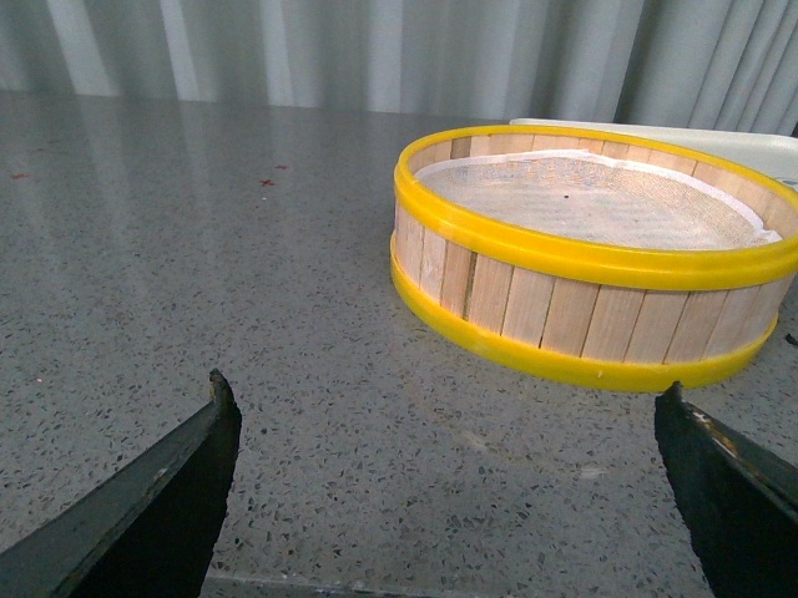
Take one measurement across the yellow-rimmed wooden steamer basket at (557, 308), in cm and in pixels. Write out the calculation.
Physical span ≈ 18.5 cm
Opposite edges: (395, 228), (787, 288)
Span in pixels = √((787 - 395)² + (288 - 228)²) = 397 px
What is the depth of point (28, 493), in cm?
16.4
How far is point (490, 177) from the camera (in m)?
0.369
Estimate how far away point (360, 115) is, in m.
0.731
